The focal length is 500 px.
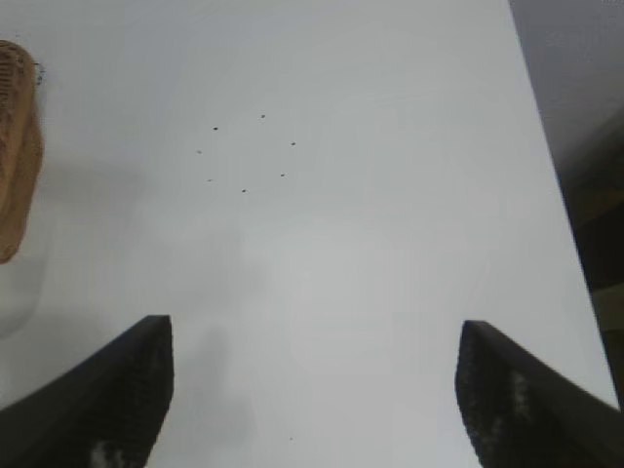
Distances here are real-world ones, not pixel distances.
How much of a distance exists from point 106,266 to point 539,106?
2.287ft

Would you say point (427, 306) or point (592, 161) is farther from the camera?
point (592, 161)

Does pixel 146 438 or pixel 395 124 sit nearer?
pixel 146 438

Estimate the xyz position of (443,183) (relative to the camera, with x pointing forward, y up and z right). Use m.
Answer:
(0.445, 0.035, 0.114)

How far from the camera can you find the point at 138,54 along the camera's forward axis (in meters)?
0.505

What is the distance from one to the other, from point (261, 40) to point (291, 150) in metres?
0.142

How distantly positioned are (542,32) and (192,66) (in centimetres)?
46.0

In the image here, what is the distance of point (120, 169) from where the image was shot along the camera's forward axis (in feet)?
1.448

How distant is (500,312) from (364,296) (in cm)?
10.6

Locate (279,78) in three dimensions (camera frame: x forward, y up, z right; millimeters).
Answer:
(497, 143, -36)

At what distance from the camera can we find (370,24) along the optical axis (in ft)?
1.759

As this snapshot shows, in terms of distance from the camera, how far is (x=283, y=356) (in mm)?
370

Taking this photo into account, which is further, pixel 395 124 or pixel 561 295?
pixel 395 124

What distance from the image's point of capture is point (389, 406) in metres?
0.356

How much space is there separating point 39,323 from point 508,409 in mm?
374

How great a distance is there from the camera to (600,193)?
3.482 feet

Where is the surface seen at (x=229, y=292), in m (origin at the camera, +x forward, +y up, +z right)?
(0.392, -0.055, -0.067)

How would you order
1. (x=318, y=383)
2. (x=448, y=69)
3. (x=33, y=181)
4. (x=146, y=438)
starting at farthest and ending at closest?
(x=448, y=69)
(x=33, y=181)
(x=318, y=383)
(x=146, y=438)

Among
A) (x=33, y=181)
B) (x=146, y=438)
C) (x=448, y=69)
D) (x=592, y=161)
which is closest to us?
(x=146, y=438)

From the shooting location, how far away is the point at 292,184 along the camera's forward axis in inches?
17.32

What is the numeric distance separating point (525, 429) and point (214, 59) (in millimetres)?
482

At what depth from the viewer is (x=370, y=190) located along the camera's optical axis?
1.441ft

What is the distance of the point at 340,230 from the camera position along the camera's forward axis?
420 mm
